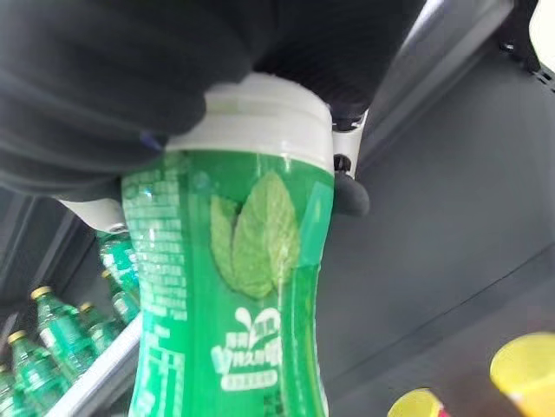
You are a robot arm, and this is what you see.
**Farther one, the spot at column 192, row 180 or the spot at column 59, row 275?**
the spot at column 59, row 275

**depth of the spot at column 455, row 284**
0.423 metres

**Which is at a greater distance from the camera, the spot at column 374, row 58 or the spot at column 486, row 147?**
the spot at column 486, row 147

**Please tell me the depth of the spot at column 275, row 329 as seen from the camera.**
0.065 metres

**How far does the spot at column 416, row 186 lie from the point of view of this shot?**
0.433 metres

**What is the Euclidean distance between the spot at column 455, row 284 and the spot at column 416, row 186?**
0.162 metres

